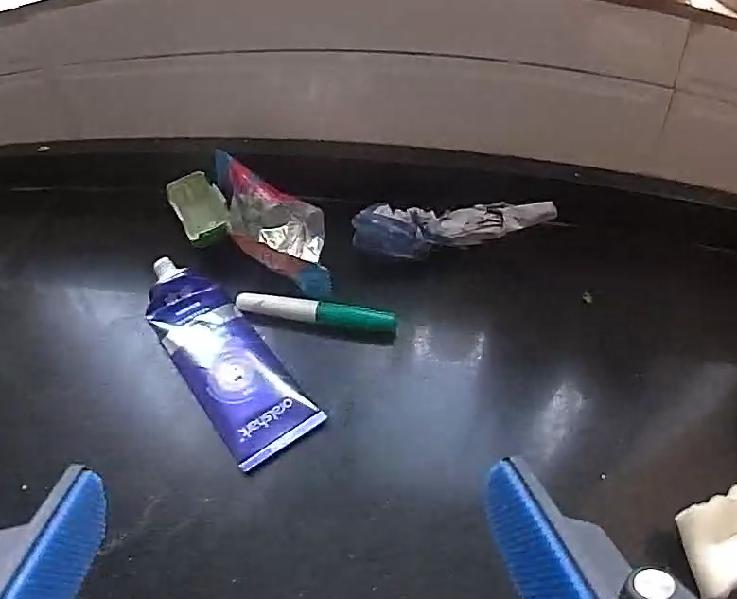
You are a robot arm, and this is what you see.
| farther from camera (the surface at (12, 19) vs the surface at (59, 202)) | The surface at (59, 202) |
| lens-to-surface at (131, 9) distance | 32.2 cm |
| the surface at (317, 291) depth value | 34.7 cm |
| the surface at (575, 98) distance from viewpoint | 33.4 cm |
